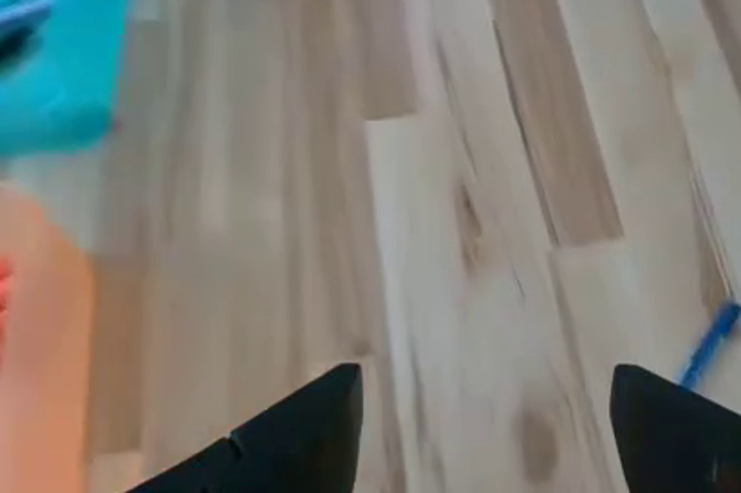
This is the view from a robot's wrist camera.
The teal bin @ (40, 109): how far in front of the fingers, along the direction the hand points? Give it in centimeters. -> 27.9 centimeters
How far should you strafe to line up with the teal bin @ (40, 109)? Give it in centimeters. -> Left 26.2 centimeters
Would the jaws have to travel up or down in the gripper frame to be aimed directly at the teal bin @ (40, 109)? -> Up
